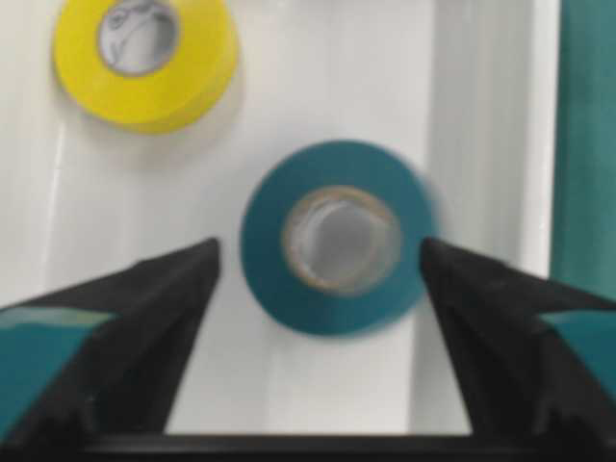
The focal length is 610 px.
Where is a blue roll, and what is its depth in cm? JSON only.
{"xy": [362, 166], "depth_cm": 19.2}
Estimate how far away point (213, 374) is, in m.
0.24
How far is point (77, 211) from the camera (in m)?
0.26
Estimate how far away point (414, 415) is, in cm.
23.2
